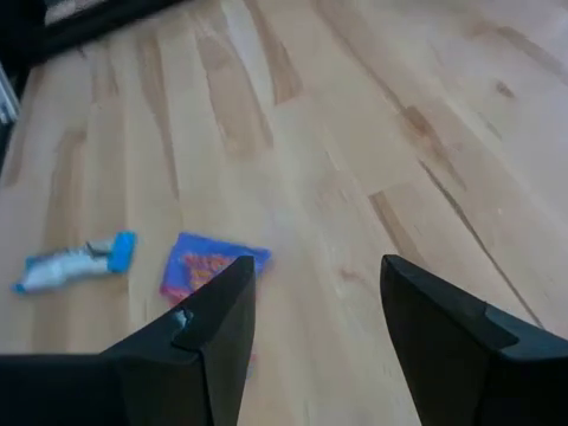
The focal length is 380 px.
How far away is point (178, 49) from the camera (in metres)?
0.449

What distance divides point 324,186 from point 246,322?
197 millimetres

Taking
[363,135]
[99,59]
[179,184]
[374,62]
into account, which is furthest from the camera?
[99,59]

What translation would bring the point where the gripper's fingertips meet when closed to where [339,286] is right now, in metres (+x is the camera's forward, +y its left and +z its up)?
(0.119, -0.020, -0.026)

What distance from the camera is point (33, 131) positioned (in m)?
0.430

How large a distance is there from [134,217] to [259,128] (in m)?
0.125

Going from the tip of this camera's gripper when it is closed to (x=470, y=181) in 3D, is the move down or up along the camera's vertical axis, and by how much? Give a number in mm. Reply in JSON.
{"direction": "up", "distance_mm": 38}

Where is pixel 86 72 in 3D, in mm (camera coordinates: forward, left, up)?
(478, 244, 173)

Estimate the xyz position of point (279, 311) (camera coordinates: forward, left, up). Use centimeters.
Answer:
(22.9, 0.2, -5.8)

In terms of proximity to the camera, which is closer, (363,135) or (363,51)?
(363,135)

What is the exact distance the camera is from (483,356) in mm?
61

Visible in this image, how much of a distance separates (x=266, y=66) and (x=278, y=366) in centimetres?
28.3

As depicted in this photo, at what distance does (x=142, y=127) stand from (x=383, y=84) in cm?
23.0

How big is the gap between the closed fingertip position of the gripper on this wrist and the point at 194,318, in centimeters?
5.0

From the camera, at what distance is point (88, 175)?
0.357m

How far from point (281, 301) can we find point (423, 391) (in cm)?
15.5

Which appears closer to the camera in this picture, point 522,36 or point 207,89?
point 522,36

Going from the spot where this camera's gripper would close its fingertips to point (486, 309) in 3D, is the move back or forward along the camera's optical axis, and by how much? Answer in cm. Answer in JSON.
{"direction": "back", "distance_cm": 3.5}

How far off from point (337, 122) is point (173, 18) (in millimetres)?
325

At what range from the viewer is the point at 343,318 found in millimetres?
217

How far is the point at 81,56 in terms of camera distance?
51.0cm

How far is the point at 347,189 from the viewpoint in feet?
0.875

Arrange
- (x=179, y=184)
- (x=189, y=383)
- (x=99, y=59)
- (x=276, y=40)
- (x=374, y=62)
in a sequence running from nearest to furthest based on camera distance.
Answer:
(x=189, y=383) < (x=179, y=184) < (x=374, y=62) < (x=276, y=40) < (x=99, y=59)

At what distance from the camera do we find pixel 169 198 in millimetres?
309

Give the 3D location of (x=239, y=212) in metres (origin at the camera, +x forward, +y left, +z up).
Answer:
(0.282, 0.032, 0.001)

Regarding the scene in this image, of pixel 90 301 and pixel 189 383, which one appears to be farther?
pixel 90 301

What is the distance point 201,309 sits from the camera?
71mm
